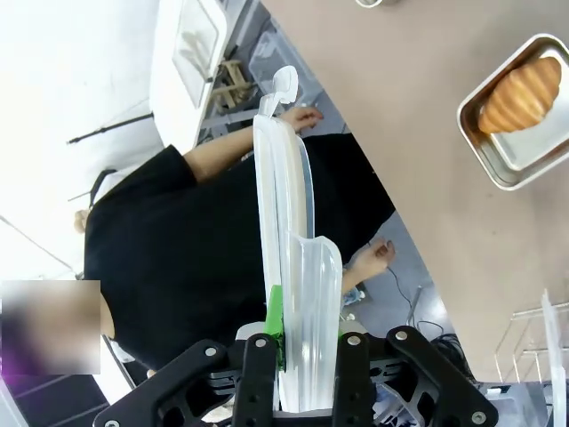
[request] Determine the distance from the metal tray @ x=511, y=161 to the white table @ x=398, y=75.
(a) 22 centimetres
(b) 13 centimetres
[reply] a
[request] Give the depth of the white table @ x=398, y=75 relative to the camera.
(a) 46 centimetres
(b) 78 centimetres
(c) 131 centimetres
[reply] a
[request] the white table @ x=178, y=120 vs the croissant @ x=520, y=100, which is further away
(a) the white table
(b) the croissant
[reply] a
